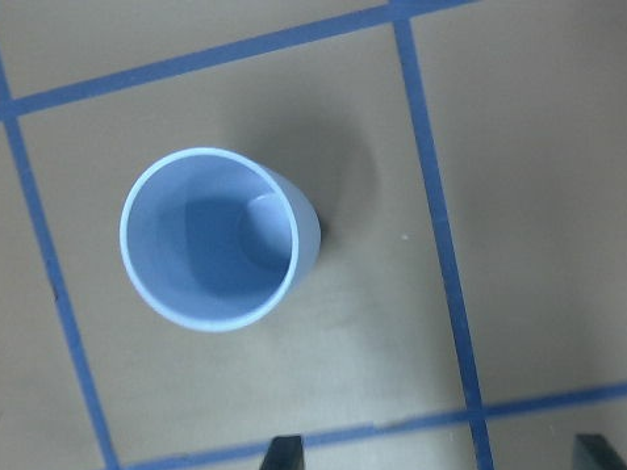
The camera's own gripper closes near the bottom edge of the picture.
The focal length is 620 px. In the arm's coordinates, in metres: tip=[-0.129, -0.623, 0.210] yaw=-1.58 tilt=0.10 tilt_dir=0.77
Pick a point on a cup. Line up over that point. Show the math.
Cup: pixel (218, 233)
Where the gripper would land: (446, 329)
Gap right in the image ≈ -0.128 m
Gap up in the image ≈ 0.060 m
Image right, in the arm's axes = (cos(yaw), sin(yaw)) = (cos(-1.58), sin(-1.58)) = (-0.009, -1.000)
Image up, in the arm's axes = (-sin(yaw), cos(yaw)) = (1.000, -0.009)
Move = gap right × image right + gap up × image up = -0.128 × (-0.009, -1.000) + 0.060 × (1.000, -0.009) = (0.061, 0.127) m
Target = tip + move = (-0.129, -0.623) + (0.061, 0.127) = (-0.068, -0.496) m
Length of the move = √(0.061² + 0.127²) = 0.141 m
Lined up already (within 0.02 m)? 0.141 ≥ 0.02, so no
